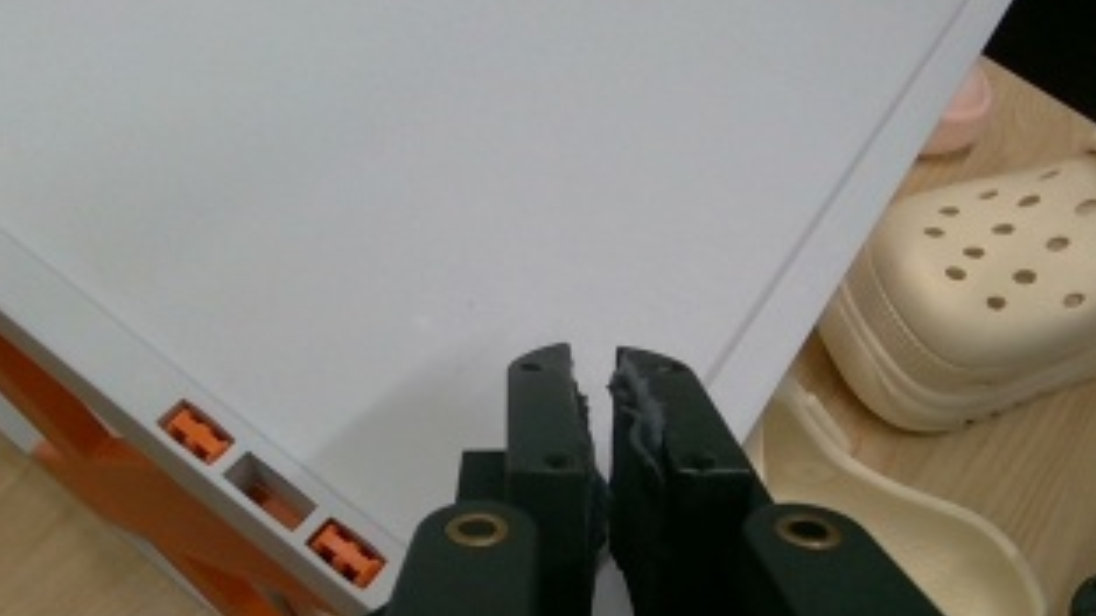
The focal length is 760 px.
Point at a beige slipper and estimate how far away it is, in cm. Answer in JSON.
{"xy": [1062, 271], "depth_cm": 30.5}
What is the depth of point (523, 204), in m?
0.137
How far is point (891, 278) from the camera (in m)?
0.303
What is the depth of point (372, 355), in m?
0.117
